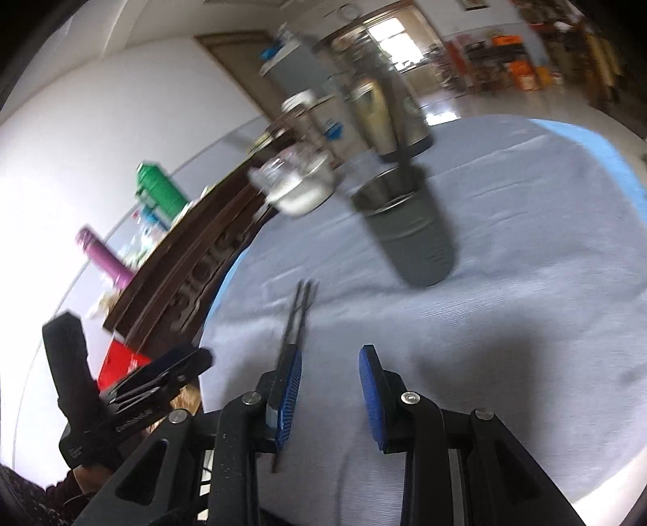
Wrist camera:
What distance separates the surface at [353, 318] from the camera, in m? 0.266 m
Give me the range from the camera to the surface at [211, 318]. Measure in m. 0.503 m
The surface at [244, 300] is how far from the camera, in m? 0.463 m
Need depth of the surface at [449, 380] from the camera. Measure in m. 0.162 m
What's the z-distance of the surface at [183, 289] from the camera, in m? 0.556 m
